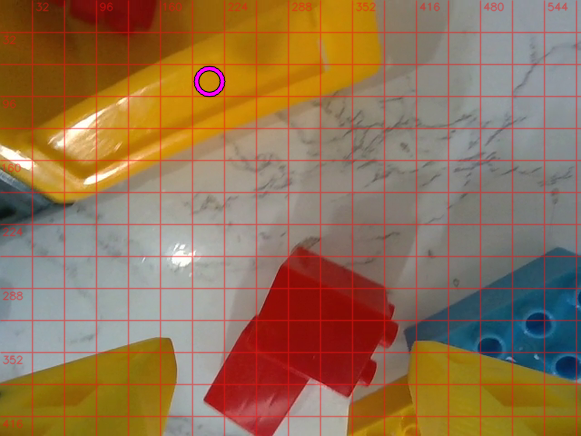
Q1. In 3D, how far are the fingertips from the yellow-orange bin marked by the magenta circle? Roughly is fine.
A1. About 8 cm

